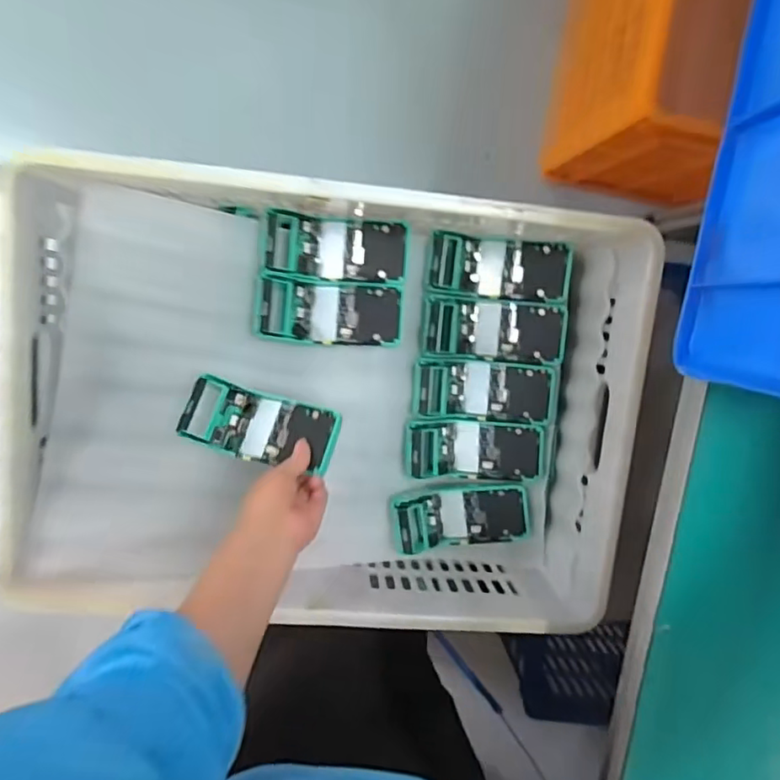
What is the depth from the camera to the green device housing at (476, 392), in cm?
73.0
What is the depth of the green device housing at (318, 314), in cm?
68.3
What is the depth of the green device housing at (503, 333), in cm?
71.9
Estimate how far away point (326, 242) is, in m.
0.661
